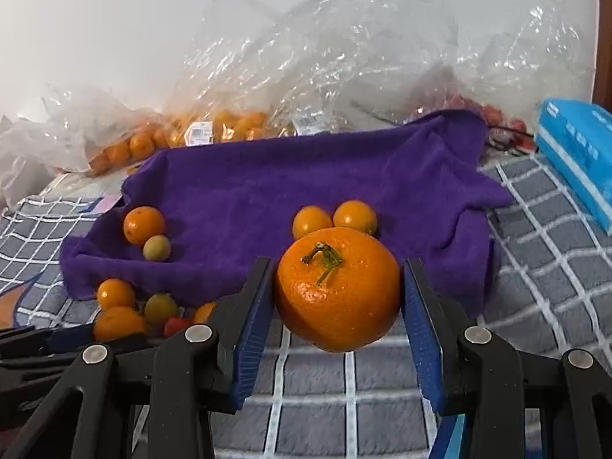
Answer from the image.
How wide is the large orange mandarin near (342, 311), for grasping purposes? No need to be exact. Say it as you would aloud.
Four centimetres.
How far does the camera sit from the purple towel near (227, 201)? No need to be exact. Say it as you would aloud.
Thirty-five centimetres.
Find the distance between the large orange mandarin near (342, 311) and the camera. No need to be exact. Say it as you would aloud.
Ten centimetres.
